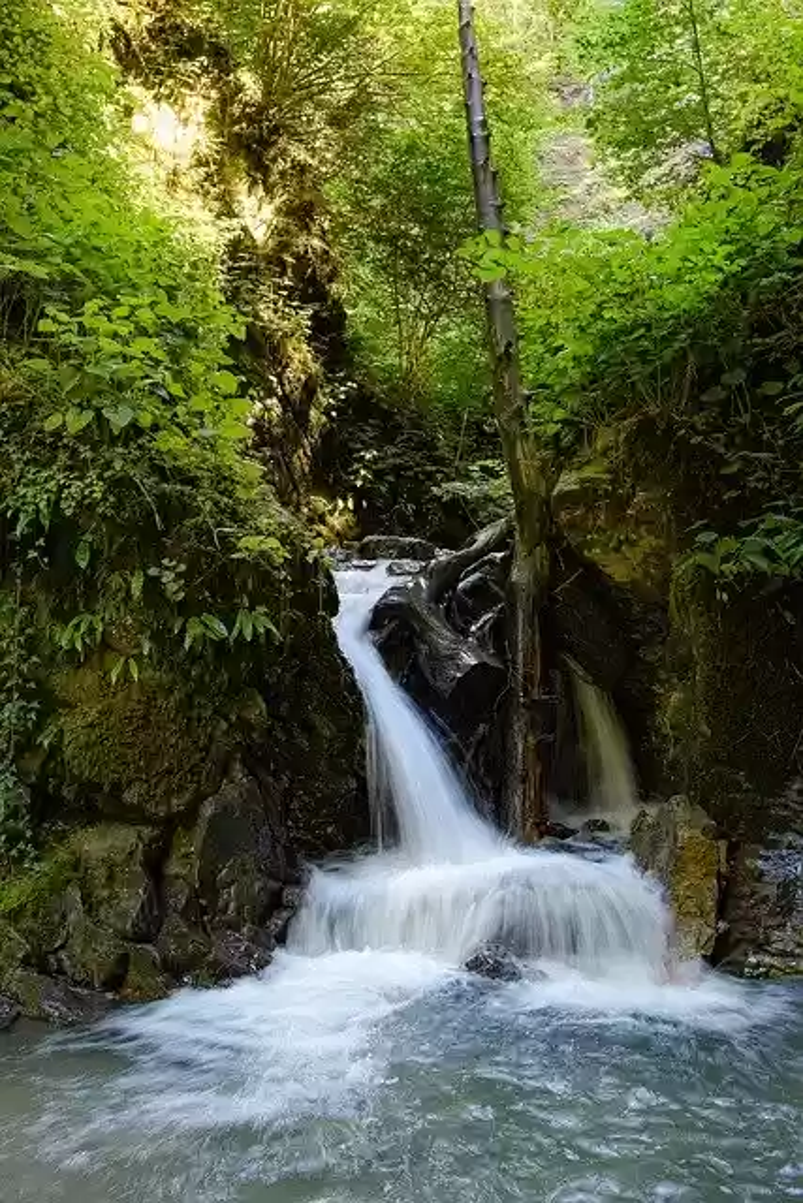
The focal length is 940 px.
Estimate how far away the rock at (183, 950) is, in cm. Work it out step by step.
Edge pixels: (199, 926), (170, 975)
True span ≈ 30.5 cm
Span in the image = sqrt((199 - 170)^2 + (975 - 926)^2) = 57 px
Depth = focal length * true span / span in the image = 940 * 30.5 / 57 = 503.0 cm
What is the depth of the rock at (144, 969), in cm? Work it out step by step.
Edge pixels: (144, 944), (144, 1001)
True span ≈ 29.0 cm
Span in the image = 1001 - 944 = 57 px
Depth = focal length * true span / span in the image = 940 * 29.0 / 57 = 478.2 cm
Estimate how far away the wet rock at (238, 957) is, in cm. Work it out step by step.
Edge pixels: (210, 957), (271, 957)
True span ≈ 32.6 cm
Span in the image = 271 - 210 = 61 px
Depth = focal length * true span / span in the image = 940 * 32.6 / 61 = 502.4 cm
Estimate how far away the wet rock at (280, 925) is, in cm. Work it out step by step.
Edge pixels: (289, 908), (277, 945)
True span ≈ 22.7 cm
Span in the image = sqrt((289 - 277)^2 + (945 - 908)^2) = 39 px
Depth = focal length * true span / span in the image = 940 * 22.7 / 39 = 547.1 cm
